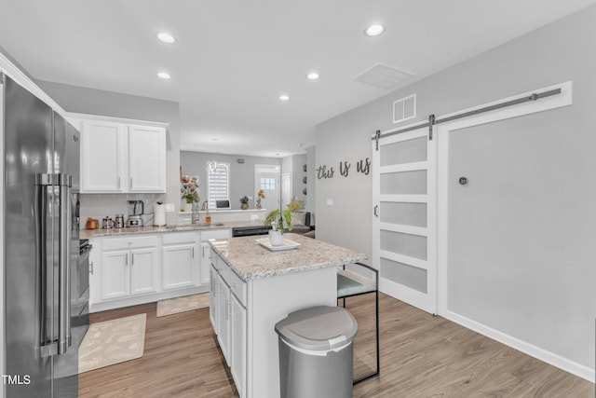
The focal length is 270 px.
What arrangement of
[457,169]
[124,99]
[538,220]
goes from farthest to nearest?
[124,99], [457,169], [538,220]

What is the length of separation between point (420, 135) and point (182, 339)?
11.0 ft

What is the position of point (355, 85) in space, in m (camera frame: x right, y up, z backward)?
(0.72, 1.44, -3.46)

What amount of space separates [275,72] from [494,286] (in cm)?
314

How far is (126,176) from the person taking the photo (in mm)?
3482

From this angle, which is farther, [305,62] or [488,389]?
[305,62]

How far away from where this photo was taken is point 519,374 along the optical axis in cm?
208

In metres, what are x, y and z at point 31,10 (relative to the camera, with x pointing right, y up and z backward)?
(-1.98, 1.40, -2.03)

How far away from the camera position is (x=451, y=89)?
9.60 feet

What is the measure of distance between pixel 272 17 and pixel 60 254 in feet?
6.83

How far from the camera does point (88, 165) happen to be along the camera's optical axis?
10.8 feet

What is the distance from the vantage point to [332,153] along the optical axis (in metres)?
4.89

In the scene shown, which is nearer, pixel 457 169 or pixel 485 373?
pixel 485 373

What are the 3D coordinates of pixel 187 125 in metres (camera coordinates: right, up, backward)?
(-2.22, 1.48, -5.50)

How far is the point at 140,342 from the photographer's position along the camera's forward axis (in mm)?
2535

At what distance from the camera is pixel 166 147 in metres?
3.85

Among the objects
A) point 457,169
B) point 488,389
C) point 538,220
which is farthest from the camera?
point 457,169

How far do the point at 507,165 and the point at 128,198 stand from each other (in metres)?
4.45

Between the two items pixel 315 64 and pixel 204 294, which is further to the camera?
pixel 204 294

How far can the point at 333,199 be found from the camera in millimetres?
4879

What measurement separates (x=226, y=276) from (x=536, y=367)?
2.53 metres

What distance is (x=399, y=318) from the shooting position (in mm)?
3010

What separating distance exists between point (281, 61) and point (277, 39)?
416 millimetres
